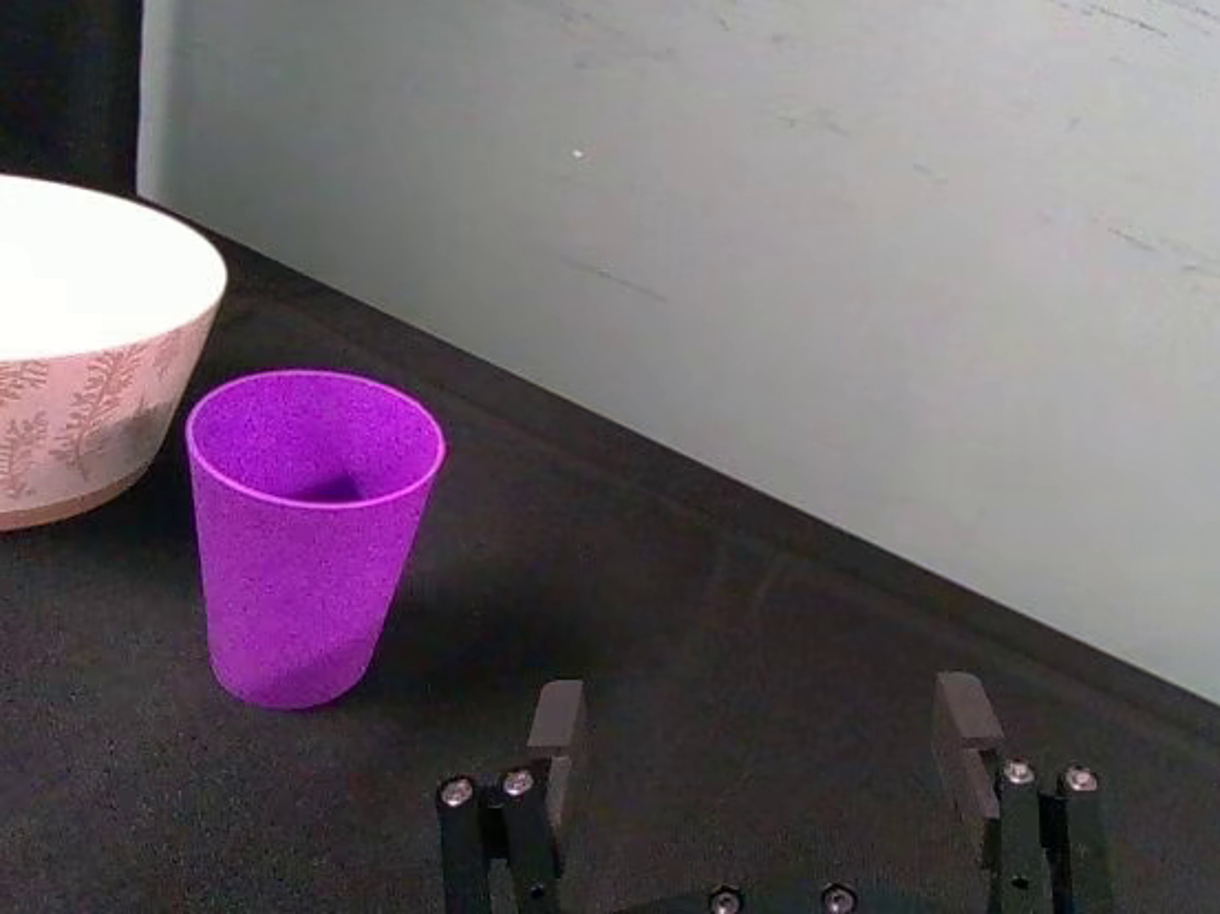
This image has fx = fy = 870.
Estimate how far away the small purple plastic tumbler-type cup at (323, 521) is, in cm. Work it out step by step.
Real size: about 9.4 cm
Opposite edges: (308, 372), (342, 691)
Size in pixels = sqrt((342 - 308)^2 + (691 - 372)^2) = 321 px
Distance from the camera = focal length * real size / size in pixels = 870 * 9.4 / 321 = 25.5 cm
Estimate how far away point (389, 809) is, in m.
0.236
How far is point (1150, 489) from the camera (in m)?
0.670
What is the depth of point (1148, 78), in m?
0.578
